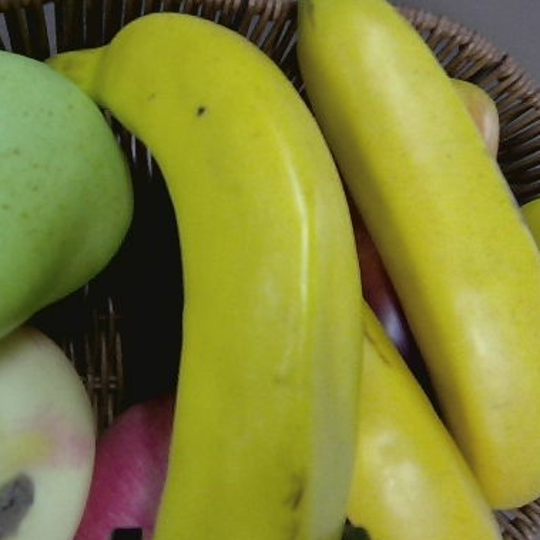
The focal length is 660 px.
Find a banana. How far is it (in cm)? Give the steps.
Location: (431, 194)
Edge pixels: (382, 257), (514, 201)
Apparent span = sqrt((514 - 382)^2 + (257 - 201)^2) = 143 px
Physical span: about 3.8 cm
Distance from the camera = focal length * physical span / apparent span = 660 * 3.8 / 143 = 17.5 cm
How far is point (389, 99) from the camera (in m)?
0.180
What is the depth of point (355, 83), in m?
0.184
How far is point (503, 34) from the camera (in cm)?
29.9
